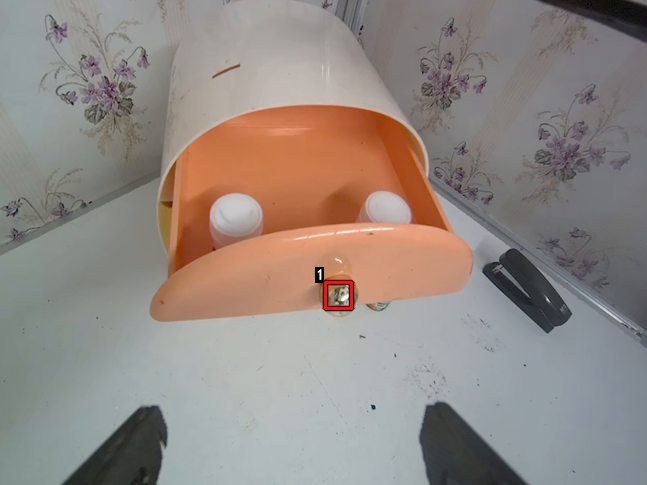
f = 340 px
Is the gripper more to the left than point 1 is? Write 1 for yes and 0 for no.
1

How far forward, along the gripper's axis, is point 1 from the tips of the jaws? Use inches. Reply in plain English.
Only counting the approach direction, point 1 is forward of the fingertip plane by 4 inches.

